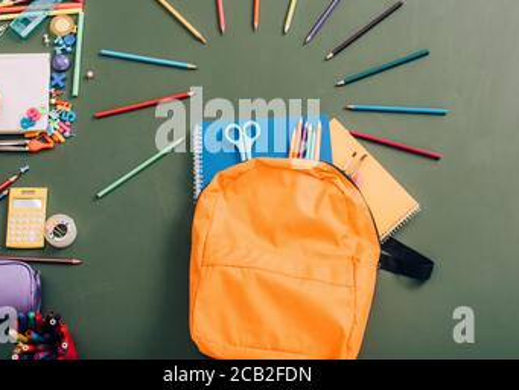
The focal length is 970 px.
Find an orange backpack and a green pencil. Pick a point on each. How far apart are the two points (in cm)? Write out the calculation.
Orange backpack: at (285, 262), depth ≈ 153.7 cm
Green pencil: at (139, 168), depth ≈ 165.4 cm
Difference in the image plane ≈ 28.6 cm
Depth difference = 165.4 - 153.7 = 11.7 cm
Total distance = √(difference in the image plane² + depth difference²) = √(28.6² + 11.7²) = 30.9 cm
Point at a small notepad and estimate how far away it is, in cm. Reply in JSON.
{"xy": [372, 182], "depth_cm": 162.9}
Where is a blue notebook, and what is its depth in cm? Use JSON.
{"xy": [264, 145], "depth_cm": 163.9}
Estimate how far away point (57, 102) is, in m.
1.673
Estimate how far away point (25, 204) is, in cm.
165.4
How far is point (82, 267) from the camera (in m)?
1.639
